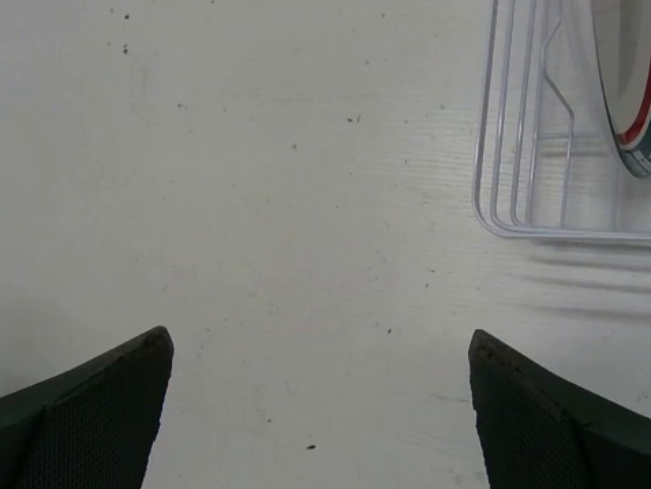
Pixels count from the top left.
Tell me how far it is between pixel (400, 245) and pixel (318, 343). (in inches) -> ~4.1 in
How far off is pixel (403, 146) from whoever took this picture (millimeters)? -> I'd estimate 423 mm.
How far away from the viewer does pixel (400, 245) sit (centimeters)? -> I'd say 41.3 cm.
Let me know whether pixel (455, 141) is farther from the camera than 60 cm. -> nope
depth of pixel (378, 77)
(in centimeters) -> Approximately 44.2 cm.
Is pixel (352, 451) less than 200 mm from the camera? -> nope
